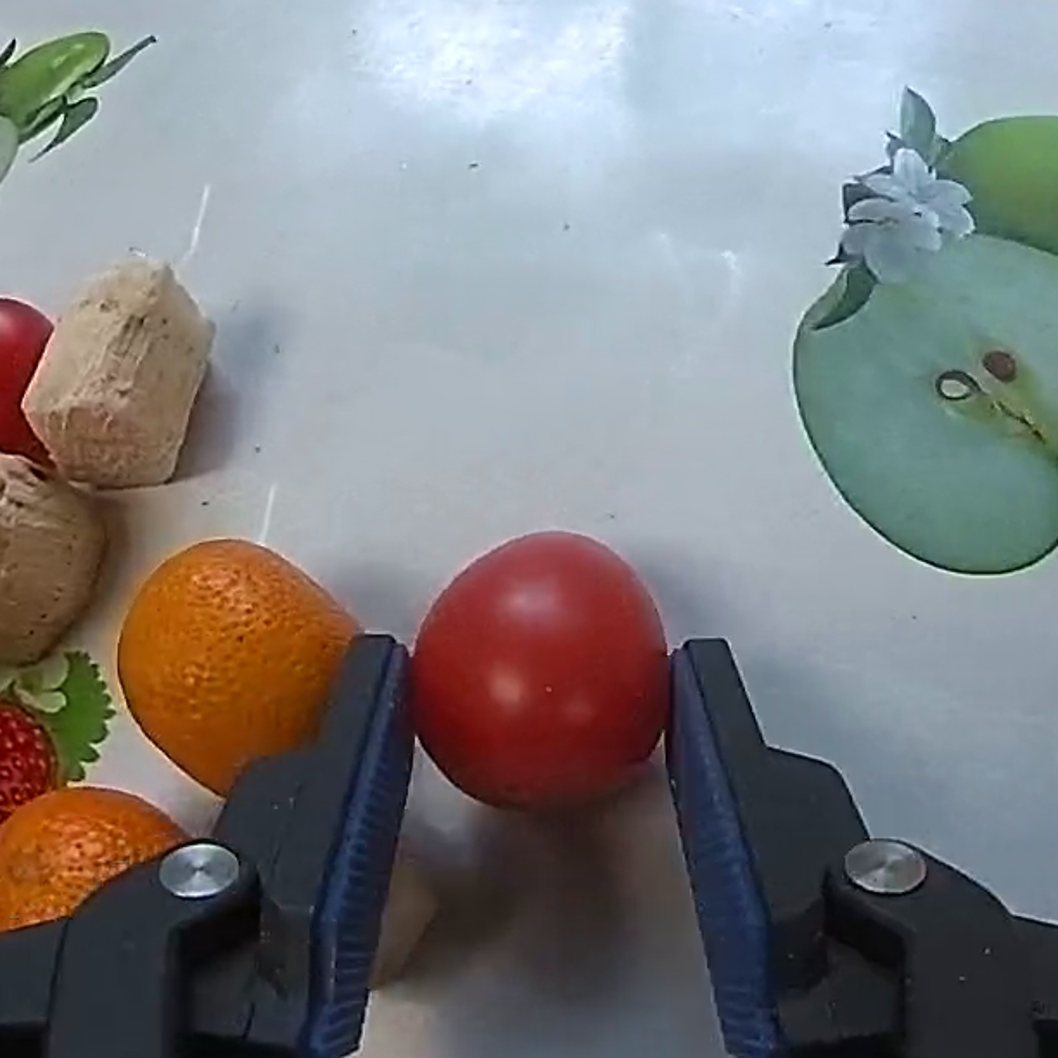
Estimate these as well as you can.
Query: Am I right that the red tomato is wider than 1 cm? (yes/no)
Result: Yes
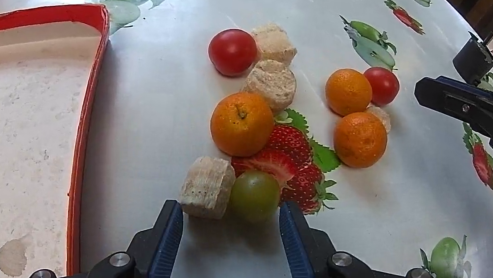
Query: Am I right that the beige block is wider than 5 cm? (yes/no)
Result: No
